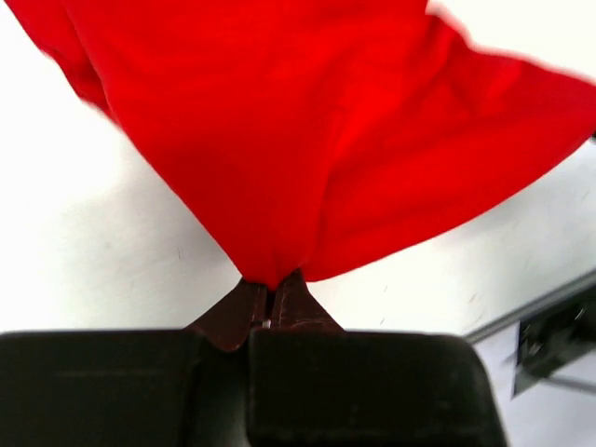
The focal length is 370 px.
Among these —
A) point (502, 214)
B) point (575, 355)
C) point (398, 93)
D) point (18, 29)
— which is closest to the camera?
point (18, 29)

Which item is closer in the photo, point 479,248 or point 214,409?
point 214,409

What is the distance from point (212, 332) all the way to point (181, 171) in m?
0.161

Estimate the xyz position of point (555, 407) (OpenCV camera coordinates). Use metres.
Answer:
(0.371, 0.253, 0.508)

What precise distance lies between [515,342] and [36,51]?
525mm

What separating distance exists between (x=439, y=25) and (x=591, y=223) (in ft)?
1.064

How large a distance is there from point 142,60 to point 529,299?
45.7 centimetres

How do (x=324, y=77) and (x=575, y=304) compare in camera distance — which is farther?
(x=575, y=304)

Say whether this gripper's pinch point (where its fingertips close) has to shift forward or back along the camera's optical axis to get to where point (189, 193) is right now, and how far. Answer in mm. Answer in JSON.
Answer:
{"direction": "forward", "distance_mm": 71}

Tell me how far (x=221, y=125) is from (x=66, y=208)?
11.3cm

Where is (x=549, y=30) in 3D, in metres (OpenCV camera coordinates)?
(0.229, -0.174, 0.321)

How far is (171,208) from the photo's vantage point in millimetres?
254

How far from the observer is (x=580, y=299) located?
1.438ft

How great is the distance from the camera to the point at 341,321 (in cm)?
33.5

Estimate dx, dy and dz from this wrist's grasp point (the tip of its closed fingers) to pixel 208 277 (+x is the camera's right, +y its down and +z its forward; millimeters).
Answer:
(-58, 21, 129)

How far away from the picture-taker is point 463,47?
25.8 cm

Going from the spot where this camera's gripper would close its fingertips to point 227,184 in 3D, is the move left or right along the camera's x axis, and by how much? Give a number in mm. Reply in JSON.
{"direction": "left", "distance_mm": 33}

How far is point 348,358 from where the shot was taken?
1.30 inches

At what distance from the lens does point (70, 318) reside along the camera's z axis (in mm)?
252

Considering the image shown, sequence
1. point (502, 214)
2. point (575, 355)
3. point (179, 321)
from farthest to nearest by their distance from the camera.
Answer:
point (575, 355) → point (502, 214) → point (179, 321)

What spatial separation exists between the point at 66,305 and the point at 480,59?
33.9cm

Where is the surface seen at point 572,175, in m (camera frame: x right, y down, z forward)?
(0.300, -0.055, 0.385)

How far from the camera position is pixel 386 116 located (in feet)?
0.825

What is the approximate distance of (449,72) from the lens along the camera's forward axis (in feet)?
0.845

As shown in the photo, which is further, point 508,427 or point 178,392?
point 508,427

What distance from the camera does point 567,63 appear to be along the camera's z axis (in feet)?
1.106

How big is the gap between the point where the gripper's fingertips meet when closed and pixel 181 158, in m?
0.108
